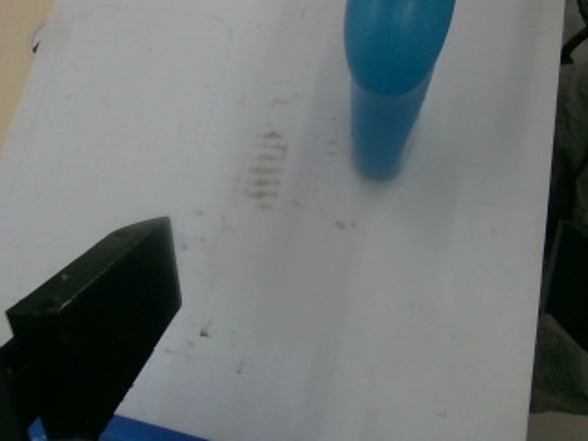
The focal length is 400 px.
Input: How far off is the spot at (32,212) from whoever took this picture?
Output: 38.7 centimeters
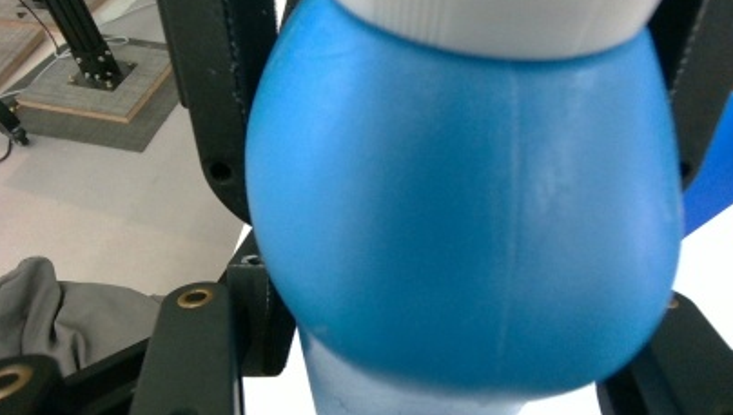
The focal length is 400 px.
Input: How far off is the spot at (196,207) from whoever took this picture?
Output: 114.2 centimeters
